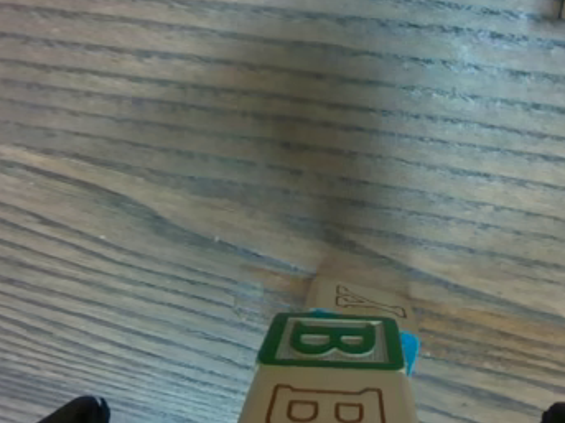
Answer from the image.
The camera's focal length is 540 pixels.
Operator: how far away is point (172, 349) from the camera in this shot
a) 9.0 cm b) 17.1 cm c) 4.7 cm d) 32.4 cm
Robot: b
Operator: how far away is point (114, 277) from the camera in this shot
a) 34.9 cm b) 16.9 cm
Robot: b
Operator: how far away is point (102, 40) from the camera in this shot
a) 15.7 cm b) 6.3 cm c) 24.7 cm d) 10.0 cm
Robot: a
